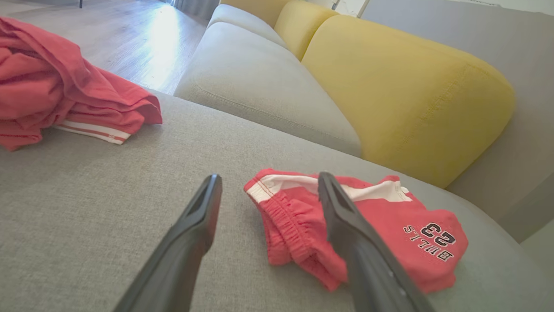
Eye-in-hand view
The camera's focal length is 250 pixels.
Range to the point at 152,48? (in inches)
It's 62.9 inches away.
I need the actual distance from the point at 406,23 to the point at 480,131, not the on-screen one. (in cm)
Estimated: 87.3 centimetres.
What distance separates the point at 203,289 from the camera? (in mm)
It's about 178 millimetres away.
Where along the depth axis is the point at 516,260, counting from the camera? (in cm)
About 45.2 centimetres from the camera.
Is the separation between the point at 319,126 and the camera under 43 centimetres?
no
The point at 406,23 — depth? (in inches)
51.1 inches from the camera.
